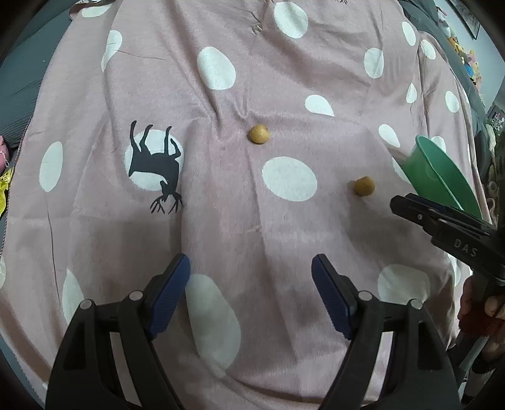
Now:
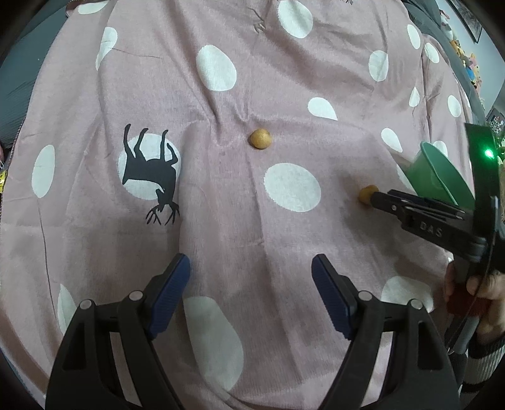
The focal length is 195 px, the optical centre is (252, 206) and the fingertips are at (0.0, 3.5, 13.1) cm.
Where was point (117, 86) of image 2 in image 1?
[123, 86]
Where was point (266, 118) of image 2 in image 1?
[264, 114]
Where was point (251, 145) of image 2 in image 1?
[250, 140]
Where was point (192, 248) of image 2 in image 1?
[193, 235]
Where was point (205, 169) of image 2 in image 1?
[207, 163]
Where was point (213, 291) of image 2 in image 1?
[212, 273]
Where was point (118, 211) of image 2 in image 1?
[124, 201]
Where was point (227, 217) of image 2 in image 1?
[227, 206]
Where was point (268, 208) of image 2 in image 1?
[266, 198]
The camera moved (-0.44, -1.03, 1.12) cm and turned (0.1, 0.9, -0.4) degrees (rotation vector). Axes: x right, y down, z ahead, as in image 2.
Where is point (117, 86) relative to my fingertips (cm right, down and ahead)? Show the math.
In image 1: (123, 86)
Lens distortion: too large to triangulate
Depth ~ 14.2 cm
Right of the camera ~ -14.6 cm
Down from the camera ~ -13.1 cm
From the fingertips = (right, down, depth) - fingertips = (-14.6, -13.1, 14.2) - (0.0, 3.5, 13.1) = (-14.6, -16.6, 1.1) cm
Between the fingers? no
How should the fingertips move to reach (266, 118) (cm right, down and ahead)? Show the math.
In image 1: (264, 114)
Lens distortion: small
Corrected for the turn = (264, 114) rotated by (-0.1, -0.9, 0.4) degrees = (262, 115)
Parallax in x = 262 - 266 = -4 px, too small to triangulate
Depth ~ 23.7 cm
Right of the camera ~ 1.8 cm
Down from the camera ~ -11.7 cm
From the fingertips = (right, down, depth) - fingertips = (1.8, -11.7, 23.7) - (0.0, 3.5, 13.1) = (1.8, -15.2, 10.6) cm
Between the fingers? no
